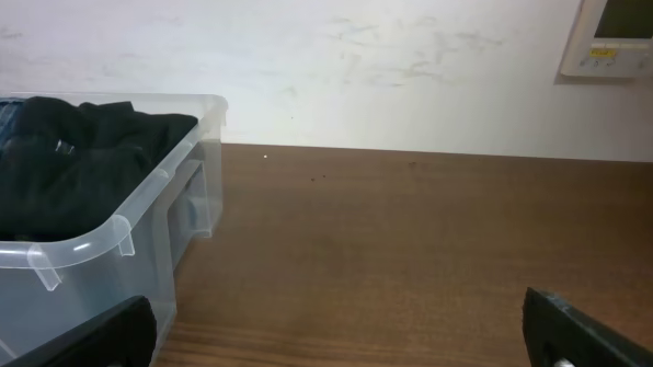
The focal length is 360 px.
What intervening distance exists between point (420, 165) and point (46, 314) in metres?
0.504

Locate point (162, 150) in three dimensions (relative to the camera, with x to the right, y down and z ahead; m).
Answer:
(-0.134, -0.027, 0.290)

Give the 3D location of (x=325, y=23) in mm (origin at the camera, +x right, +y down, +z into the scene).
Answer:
(-1, -243, 539)

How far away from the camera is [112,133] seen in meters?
0.286

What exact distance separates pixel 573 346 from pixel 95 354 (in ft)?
0.313

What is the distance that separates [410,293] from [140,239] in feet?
0.780

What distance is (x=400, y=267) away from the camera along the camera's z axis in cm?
36.8

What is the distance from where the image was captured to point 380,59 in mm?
560

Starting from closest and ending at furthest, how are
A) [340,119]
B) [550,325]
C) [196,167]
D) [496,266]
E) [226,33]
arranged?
[550,325] < [196,167] < [496,266] < [226,33] < [340,119]

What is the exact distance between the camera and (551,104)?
0.580 metres

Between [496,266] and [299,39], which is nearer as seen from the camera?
[496,266]

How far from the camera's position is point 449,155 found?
2.052 feet

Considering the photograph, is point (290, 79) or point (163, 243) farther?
point (290, 79)

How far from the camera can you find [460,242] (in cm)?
41.0

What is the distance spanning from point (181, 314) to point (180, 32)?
0.443m

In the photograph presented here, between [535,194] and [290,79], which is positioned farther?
[290,79]

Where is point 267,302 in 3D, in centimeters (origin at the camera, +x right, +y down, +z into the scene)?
(-5.3, 10.9, 32.4)

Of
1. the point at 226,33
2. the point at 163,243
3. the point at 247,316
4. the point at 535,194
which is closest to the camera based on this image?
the point at 163,243

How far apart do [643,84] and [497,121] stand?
0.717 feet

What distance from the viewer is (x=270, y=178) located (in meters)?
0.532

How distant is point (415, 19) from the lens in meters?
0.529

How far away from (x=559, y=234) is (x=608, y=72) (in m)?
0.295

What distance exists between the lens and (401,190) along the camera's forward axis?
51.5 centimetres
